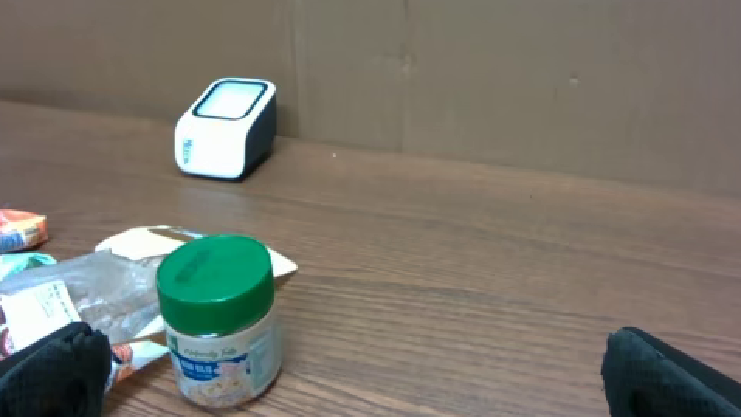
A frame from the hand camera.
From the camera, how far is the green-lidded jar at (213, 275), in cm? 28.5 cm
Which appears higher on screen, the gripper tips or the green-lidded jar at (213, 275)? The green-lidded jar at (213, 275)
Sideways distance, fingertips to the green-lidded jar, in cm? Left 8.8 cm
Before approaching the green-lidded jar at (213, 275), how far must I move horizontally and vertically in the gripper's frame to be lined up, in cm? Left 8.8 cm and down 10.3 cm
